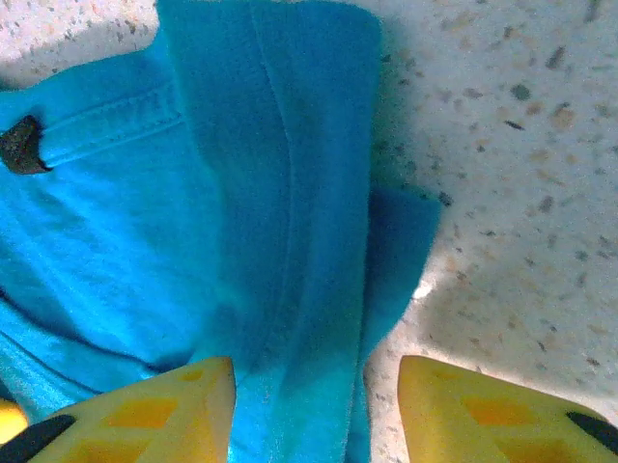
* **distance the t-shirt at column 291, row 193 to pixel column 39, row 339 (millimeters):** 126
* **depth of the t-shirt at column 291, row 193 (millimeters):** 83
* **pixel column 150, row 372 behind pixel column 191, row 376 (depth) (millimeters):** 47
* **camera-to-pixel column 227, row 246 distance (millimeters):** 93
